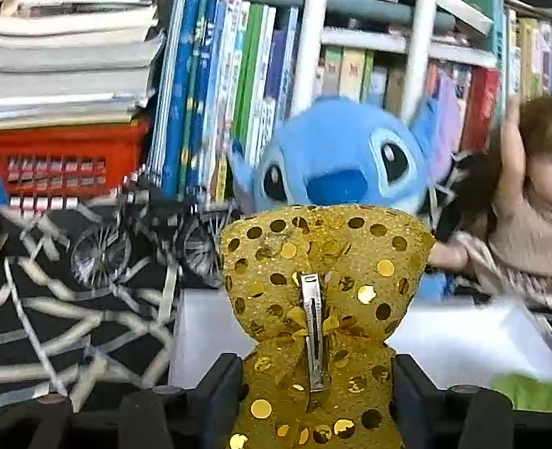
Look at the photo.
> Quick sanity check: the surface at <105, 80> more than 70 cm out from the camera? Yes or no?
No
> Out of the surface at <323, 153> and the surface at <264, 34>, which is closer in?
The surface at <323, 153>
> What is the distance between the surface at <493, 330> and the surface at <105, 80>, measured point to point? Round it.
Approx. 42 cm
> What's the camera's distance to the surface at <312, 410>? Round it.
Approx. 14 cm
> Work out whether the surface at <322, 49> or the surface at <493, 330> is the more distant one.
The surface at <322, 49>
> From where this photo was taken, how far away is the surface at <455, 41>? Round it.
Approx. 54 cm
